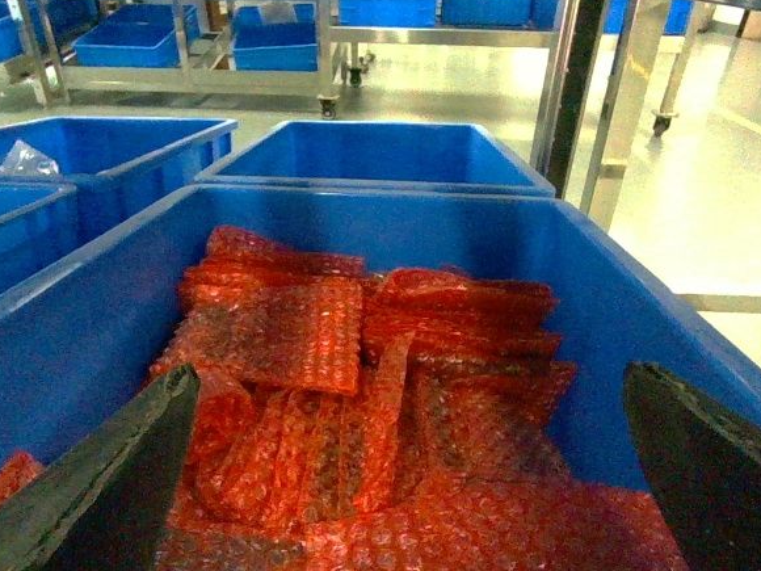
Lateral offset direction of the large blue bin at pixel (28, 373) relative to the TCP: left or right?
Looks like left.
What is the forward (approach-axis) distance from the jaw tips to the large blue bin at pixel (28, 373)? I need it in cm. Roughly is fine.
Close to 12 centimeters.
